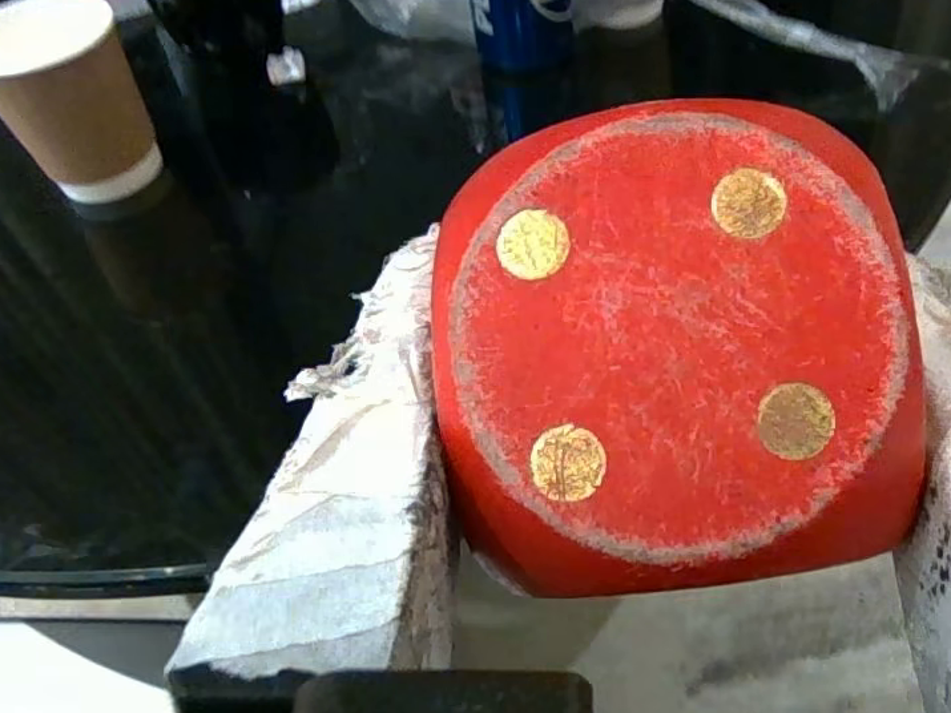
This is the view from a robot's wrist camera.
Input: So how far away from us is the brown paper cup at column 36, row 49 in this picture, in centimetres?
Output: 42.9 cm
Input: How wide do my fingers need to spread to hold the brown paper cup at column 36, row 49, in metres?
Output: 0.069 m
